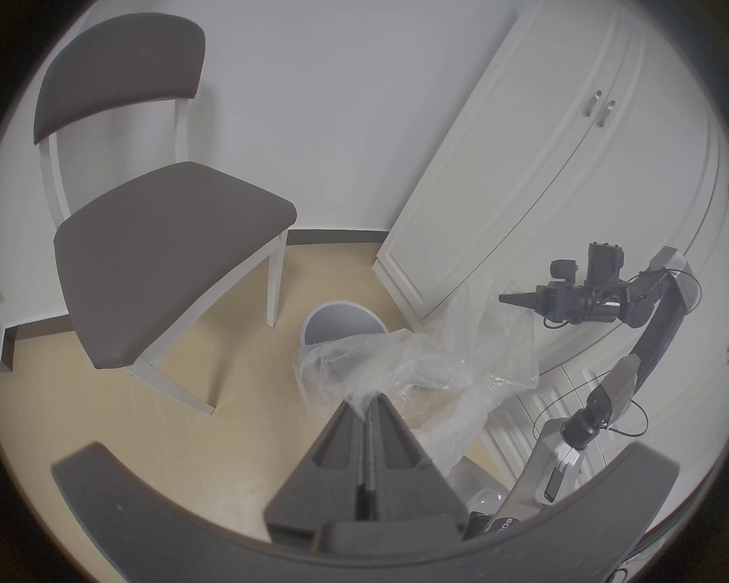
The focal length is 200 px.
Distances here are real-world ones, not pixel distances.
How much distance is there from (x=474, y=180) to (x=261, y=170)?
2.384 ft

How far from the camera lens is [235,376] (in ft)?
1.573

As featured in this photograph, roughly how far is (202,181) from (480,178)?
743mm

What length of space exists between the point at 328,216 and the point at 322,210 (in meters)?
0.056

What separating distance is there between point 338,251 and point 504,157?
2.750ft

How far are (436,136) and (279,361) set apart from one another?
1176 mm

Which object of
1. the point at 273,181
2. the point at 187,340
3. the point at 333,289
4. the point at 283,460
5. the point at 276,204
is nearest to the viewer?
the point at 276,204

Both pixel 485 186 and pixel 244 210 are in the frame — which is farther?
pixel 485 186

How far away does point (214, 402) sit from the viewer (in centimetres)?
40.9

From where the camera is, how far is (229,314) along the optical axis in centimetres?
58.5

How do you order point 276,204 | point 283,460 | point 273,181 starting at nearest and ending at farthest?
1. point 276,204
2. point 283,460
3. point 273,181

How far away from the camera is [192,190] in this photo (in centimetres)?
26.2

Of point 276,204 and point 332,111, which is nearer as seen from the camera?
point 276,204

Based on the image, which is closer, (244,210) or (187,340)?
(244,210)

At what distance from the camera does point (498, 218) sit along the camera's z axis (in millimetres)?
502

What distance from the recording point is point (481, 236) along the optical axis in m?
0.557

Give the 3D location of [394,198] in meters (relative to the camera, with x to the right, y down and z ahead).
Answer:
(0.171, -0.511, 1.009)

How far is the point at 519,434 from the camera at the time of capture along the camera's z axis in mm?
476

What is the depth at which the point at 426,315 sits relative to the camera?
78.9cm

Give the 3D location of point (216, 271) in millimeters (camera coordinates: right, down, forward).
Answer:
(-178, -24, 202)

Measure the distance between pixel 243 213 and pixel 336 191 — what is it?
629 mm

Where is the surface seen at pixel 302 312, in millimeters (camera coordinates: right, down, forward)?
(-227, 79, 715)

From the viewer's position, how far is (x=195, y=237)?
20.9 cm
